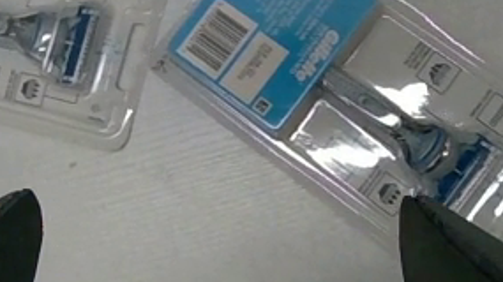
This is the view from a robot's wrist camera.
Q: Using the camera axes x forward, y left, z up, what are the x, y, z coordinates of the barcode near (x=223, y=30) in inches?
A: (13.1, 0.4, 1.8)
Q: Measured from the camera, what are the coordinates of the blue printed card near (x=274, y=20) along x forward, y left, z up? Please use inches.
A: (13.0, -0.5, 2.0)
